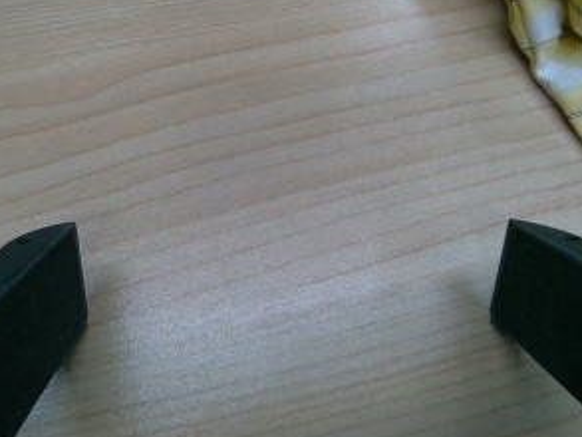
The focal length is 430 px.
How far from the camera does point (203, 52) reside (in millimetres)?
131

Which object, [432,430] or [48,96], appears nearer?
[432,430]

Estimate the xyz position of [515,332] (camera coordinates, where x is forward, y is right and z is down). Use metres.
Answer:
(0.088, 0.043, 0.022)

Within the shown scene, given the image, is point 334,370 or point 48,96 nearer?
point 334,370

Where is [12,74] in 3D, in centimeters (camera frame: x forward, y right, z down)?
(12.1, -8.4, -4.4)

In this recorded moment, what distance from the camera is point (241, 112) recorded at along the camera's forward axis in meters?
0.12

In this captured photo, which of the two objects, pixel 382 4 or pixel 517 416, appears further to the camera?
pixel 382 4

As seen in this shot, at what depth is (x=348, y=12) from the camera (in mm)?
143

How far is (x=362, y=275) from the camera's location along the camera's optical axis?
10.4cm

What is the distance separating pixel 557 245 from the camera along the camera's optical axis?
0.08 metres

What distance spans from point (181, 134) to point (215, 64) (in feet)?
0.09

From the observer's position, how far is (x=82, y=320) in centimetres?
8.7

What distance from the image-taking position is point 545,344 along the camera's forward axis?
8.1cm

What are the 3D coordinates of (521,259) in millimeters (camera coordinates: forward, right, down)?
(84, 42, 7)

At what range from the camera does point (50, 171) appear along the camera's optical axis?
0.11 m

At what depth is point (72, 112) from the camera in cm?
11.7

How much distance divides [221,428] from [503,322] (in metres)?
0.06

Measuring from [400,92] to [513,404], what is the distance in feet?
0.28

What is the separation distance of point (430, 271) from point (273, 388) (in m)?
0.05

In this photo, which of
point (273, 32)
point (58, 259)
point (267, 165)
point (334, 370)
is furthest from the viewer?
point (273, 32)

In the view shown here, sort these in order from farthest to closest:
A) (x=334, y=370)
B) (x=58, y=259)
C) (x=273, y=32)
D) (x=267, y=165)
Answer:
(x=273, y=32)
(x=267, y=165)
(x=334, y=370)
(x=58, y=259)

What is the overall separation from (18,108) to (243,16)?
0.247 feet

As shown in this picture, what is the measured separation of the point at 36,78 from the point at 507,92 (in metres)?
0.14
